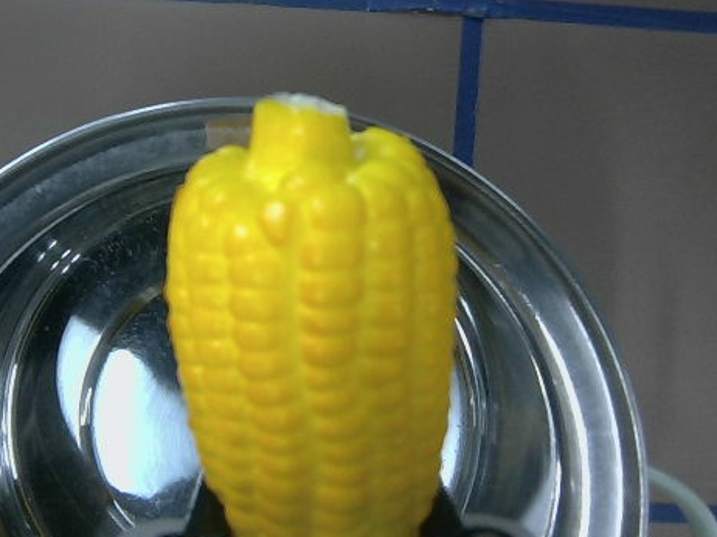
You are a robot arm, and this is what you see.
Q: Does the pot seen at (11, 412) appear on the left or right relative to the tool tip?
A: left
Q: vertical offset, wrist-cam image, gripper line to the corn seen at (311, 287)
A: up 5.3 centimeters
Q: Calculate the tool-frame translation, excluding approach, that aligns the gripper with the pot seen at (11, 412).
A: left 11.0 centimeters, then down 2.6 centimeters
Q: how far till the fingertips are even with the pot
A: about 11.6 centimeters
